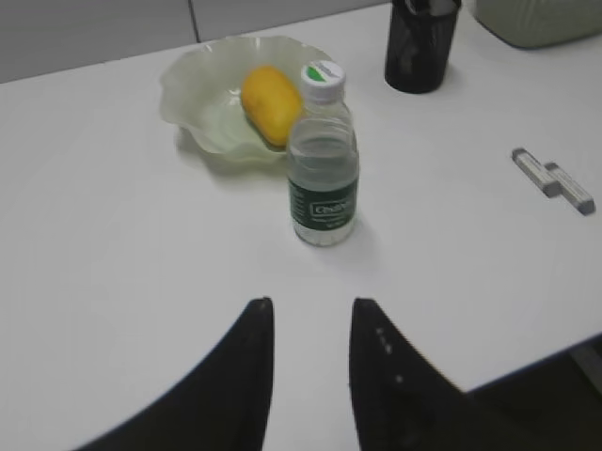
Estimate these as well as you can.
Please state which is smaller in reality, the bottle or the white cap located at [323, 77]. the white cap
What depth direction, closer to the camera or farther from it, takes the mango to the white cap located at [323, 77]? closer
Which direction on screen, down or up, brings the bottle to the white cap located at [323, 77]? up
